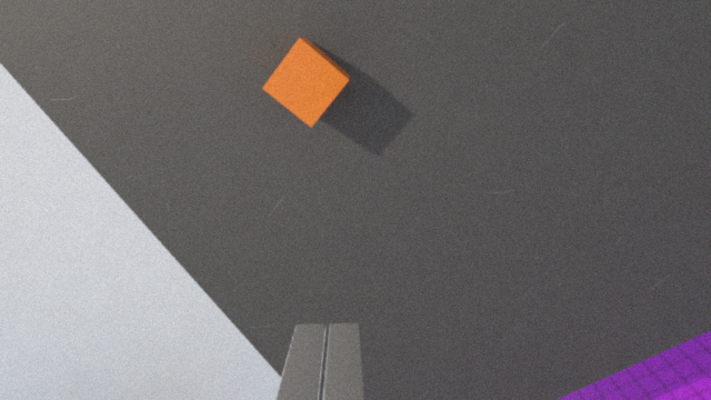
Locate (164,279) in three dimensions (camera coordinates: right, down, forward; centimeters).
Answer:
(-57.5, 24.0, 128.3)

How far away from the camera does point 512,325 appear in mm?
321

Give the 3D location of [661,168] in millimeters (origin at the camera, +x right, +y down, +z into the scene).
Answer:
(200, -21, 278)

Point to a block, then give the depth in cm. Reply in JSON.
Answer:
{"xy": [307, 81], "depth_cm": 22.5}

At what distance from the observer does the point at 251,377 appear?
1.42 metres

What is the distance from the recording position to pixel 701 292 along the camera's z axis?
0.31 m

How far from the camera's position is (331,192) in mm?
282

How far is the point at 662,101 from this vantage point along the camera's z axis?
10.35 inches

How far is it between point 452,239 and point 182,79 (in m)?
0.20

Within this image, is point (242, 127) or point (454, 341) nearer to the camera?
point (242, 127)

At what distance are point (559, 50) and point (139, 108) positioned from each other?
0.838ft

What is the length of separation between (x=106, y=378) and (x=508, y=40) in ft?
5.37

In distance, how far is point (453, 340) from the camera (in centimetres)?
32.6

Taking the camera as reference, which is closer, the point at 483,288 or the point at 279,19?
the point at 279,19

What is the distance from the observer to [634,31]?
0.25 meters

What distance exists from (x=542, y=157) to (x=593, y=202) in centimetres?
5.1

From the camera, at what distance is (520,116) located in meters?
0.27

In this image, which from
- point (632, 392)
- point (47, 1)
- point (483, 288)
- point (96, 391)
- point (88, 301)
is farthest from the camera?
point (96, 391)
